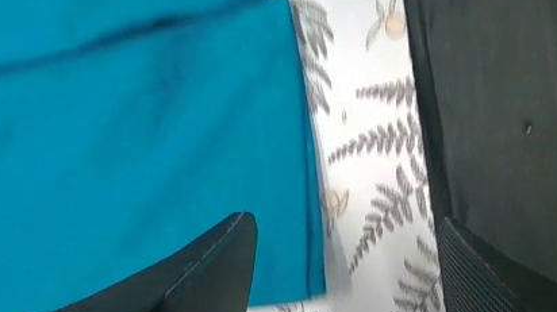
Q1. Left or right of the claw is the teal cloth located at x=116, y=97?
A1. I'm going with left.

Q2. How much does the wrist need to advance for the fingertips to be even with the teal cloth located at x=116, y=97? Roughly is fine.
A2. That'd be 8 cm.

